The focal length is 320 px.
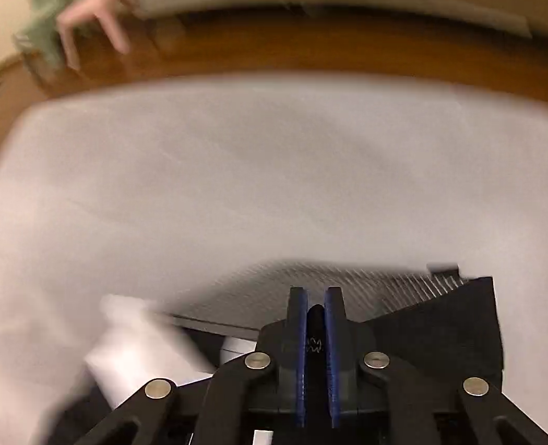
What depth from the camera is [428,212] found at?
0.20 m

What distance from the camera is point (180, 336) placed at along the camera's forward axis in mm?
189

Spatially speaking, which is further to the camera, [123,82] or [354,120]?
[123,82]

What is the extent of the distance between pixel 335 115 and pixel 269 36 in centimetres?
121.5

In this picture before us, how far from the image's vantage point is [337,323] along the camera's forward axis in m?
0.10

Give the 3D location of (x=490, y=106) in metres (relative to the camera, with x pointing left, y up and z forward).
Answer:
(-0.204, 0.112, 0.245)

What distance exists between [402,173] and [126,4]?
1752 mm

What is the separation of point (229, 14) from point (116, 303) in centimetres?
158.5

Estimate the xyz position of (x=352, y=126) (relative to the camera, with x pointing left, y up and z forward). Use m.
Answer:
(-0.062, 0.078, 0.249)

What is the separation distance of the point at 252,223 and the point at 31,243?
8.31 inches

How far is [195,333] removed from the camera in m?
0.19

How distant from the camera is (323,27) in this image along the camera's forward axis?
1215 millimetres

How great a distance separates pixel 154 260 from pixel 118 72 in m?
1.51

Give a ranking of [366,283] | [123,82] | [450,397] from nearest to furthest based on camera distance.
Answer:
[450,397] → [366,283] → [123,82]

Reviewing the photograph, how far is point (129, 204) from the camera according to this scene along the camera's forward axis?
24.4 centimetres

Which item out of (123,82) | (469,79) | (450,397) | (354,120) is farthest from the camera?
(123,82)

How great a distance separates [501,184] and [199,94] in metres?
0.28

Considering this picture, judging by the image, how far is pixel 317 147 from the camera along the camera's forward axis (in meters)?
0.24

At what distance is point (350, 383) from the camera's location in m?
0.07

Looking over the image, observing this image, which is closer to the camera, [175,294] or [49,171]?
[175,294]

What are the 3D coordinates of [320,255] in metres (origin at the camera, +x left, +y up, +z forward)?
(-0.029, -0.021, 0.201)

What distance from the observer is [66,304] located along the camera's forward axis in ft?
0.68
